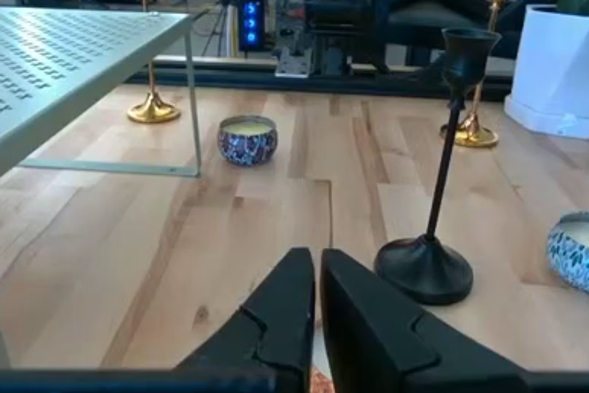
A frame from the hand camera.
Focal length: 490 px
left or right from the gripper to the black candle stick holder at pixel x=425, y=268	right
side shift to align with the slim stem at pixel x=455, y=107 (metres; count left as positive)	-0.10
fingertip plane to the slim stem at pixel x=455, y=107 (metres)	0.20
fingers-to-black candle stick holder at pixel x=425, y=268 vertical offset, gripper frame (metres; count down as positive)	0.11
jaw tips to the black candle stick holder at pixel x=425, y=268 forward along the approach axis (metres)	0.20
